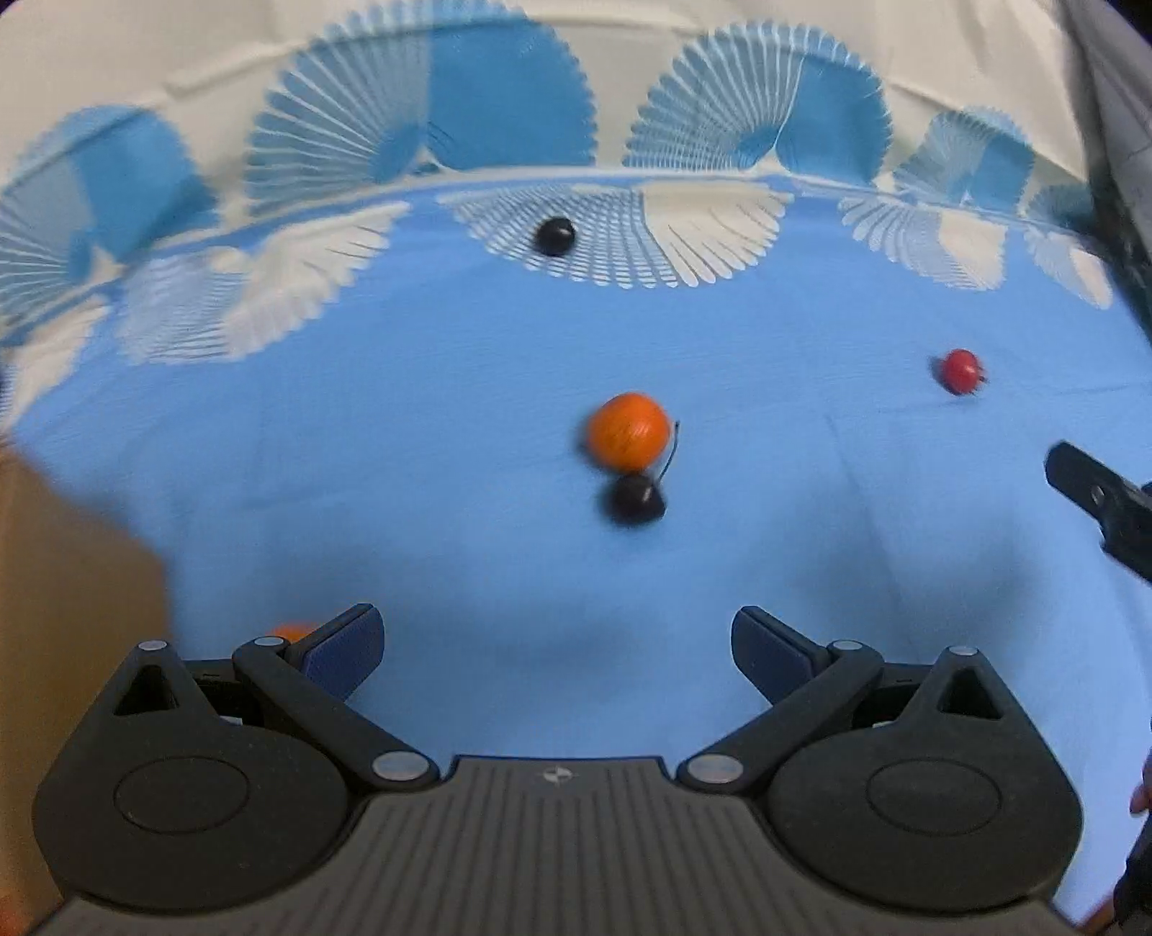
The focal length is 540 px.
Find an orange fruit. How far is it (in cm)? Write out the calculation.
Pixel: (630, 430)
Edge pixels: (600, 462), (658, 404)
Span in pixels = sqrt((658 - 600)^2 + (462 - 404)^2) = 82 px
Physical span: about 3.8 cm
Depth = focal length * physical span / span in pixels = 540 * 3.8 / 82 = 25.0 cm
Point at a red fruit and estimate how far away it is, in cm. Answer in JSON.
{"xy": [962, 371], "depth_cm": 28.1}
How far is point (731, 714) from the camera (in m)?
0.203
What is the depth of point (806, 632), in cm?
22.0
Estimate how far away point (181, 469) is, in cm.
25.4
